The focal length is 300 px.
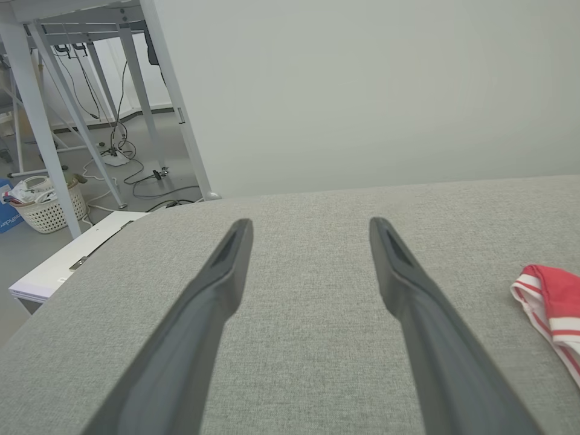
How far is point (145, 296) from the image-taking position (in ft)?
0.980

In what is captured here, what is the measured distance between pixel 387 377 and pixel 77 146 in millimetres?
2776

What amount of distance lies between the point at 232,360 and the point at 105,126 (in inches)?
114.30

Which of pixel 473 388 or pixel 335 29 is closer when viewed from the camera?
pixel 473 388

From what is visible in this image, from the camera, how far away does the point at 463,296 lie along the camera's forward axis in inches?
9.20

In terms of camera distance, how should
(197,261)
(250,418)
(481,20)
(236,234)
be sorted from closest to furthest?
(236,234) < (250,418) < (197,261) < (481,20)

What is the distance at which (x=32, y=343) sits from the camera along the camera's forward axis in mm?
277

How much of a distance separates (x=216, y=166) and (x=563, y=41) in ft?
2.315

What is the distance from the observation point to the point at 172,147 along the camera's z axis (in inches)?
74.95

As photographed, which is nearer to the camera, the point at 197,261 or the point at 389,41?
the point at 197,261

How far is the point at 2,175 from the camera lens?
1.912 m

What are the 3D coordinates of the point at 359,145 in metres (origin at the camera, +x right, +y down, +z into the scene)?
(0.147, -0.154, 0.613)

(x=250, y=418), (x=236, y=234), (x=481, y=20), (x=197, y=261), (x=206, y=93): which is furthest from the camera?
(x=206, y=93)

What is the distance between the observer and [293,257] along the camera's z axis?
30.5 centimetres

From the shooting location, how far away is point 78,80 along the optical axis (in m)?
2.279

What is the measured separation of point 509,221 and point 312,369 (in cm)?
25.7

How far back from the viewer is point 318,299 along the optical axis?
0.837 feet

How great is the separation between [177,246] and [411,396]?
290mm

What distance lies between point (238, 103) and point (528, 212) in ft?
1.723

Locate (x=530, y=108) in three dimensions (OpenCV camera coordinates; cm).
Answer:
(45.2, -20.5, 51.8)

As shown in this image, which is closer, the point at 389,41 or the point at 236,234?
the point at 236,234

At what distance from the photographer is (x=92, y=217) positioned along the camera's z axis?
1273 millimetres

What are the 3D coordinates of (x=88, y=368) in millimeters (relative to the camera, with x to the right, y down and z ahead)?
(-163, 123, 239)
